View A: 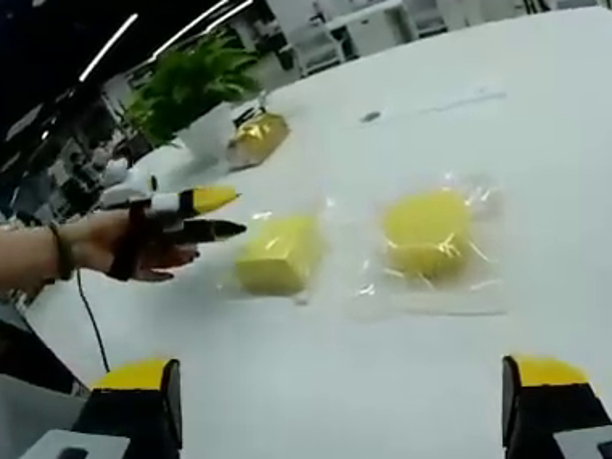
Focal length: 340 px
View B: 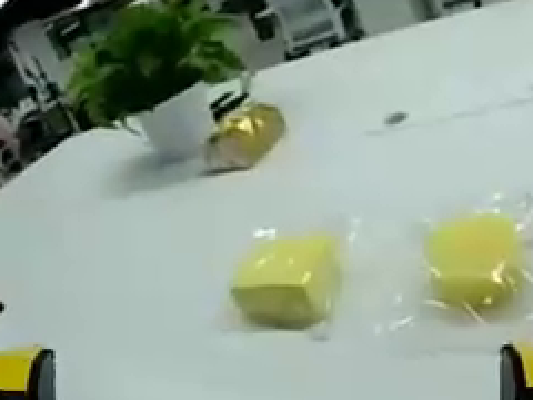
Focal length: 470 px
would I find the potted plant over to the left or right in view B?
left
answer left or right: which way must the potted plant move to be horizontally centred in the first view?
right
